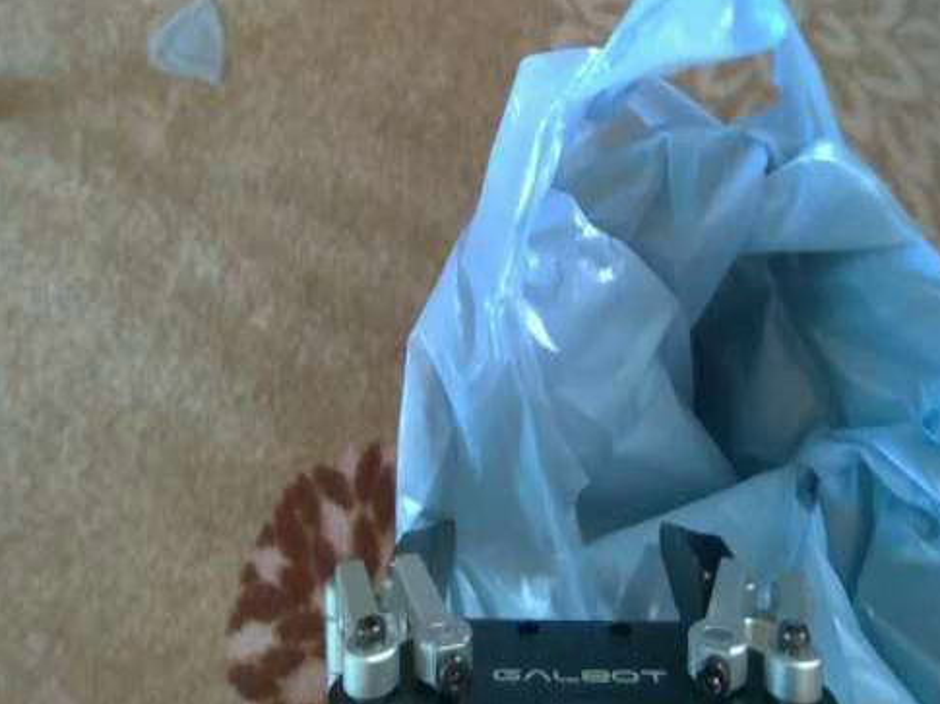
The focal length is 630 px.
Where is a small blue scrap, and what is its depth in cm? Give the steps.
Location: (188, 41)
Endpoints: (148, 38), (225, 38)
Span in pixels = 225 - 148 = 77 px
Physical span ≈ 5.9 cm
Depth = focal length * physical span / span in pixels = 630 * 5.9 / 77 = 48.3 cm
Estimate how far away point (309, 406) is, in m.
0.453
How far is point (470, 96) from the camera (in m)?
0.511
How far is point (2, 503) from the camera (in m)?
0.418
